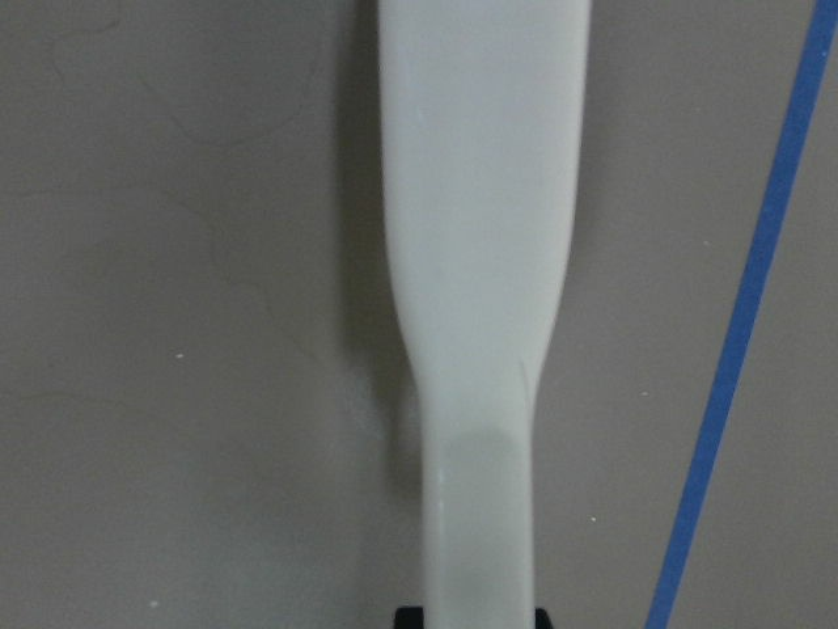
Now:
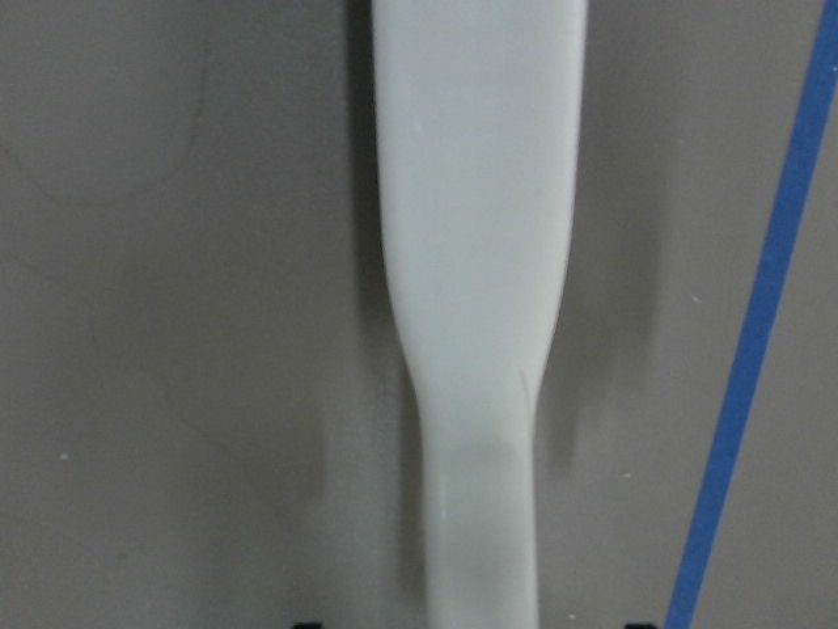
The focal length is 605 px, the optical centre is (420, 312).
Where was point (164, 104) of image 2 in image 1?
[284, 63]
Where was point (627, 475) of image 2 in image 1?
[644, 394]
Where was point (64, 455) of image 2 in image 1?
[180, 355]
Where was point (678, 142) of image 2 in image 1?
[694, 110]
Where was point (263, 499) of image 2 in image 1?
[340, 401]
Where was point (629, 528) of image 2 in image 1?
[643, 442]
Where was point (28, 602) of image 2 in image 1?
[138, 483]
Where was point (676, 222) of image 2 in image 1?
[690, 177]
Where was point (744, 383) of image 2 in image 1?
[744, 317]
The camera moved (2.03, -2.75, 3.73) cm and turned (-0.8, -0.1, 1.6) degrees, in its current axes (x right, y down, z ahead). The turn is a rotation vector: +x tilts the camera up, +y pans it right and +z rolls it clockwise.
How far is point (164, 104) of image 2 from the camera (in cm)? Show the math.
Same point in image 1: (284, 63)
Lens distortion: small
Without the rotation = (284, 63) rotated by (0.8, 0.1, -1.6) degrees = (277, 57)
Parallax in x = 277 - 164 = 113 px
Pixels from centre = 277 - 420 = -143 px
Depth = (focal length · move right - pixels from centre · move ahead) / parallax = (605 · 2.03 - (-143) · 3.73) / 113 = (1228.15 - (-533.39)) / 113 = 1761.54 / 113 = 15.6 cm
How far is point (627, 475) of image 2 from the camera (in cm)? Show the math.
Same point in image 1: (644, 394)
Lens distortion: small
Without the rotation = (644, 394) rotated by (0.8, 0.1, -1.6) degrees = (647, 379)
Parallax in y = 379 - 475 = -96 px
Pixels from centre = 379 - 312 = 67 px
Depth = (focal length · move down - pixels from centre · move ahead) / parallax = (605 · (-2.75) - 67 · 3.73) / (-96) = (-1663.75 - 249.91) / (-96) = -1913.66 / (-96) = 19.9 cm
